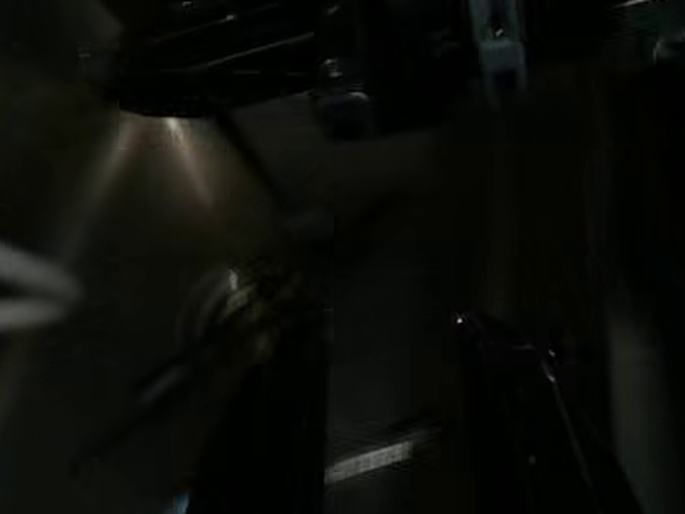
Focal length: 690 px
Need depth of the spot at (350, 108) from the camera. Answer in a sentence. The distance between the lens and the spot at (350, 108) is 15.1 centimetres.
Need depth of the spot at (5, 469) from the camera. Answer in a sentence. The distance between the lens and the spot at (5, 469) is 39.1 centimetres.
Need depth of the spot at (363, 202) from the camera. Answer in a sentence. The distance between the lens and the spot at (363, 202) is 46.1 centimetres.
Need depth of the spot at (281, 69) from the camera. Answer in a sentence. The distance between the lens and the spot at (281, 69) is 17.4 centimetres.
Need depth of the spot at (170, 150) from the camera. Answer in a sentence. The distance between the lens and the spot at (170, 150) is 51.6 centimetres.
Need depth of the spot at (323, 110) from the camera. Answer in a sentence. The distance between the lens and the spot at (323, 110) is 15.2 centimetres.
